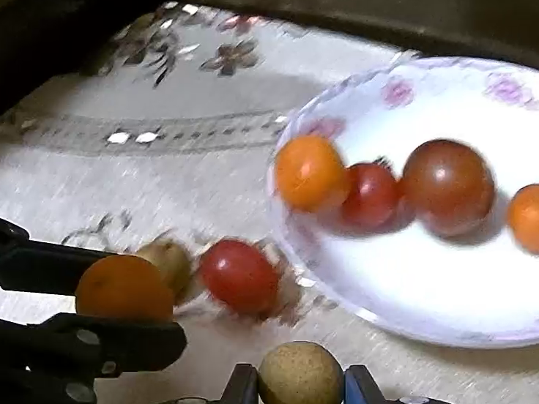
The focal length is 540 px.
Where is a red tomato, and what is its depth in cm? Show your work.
Location: (372, 197)
Edge pixels: (365, 229), (378, 162)
Span in the image = √((378 − 365)² + (229 − 162)²) = 68 px
True span ≈ 3.0 cm
Depth = focal length × true span / span in the image = 540 × 3.0 / 68 = 23.8 cm
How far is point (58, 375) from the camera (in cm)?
11.9
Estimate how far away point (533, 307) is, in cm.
20.1
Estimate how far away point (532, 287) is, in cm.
21.1
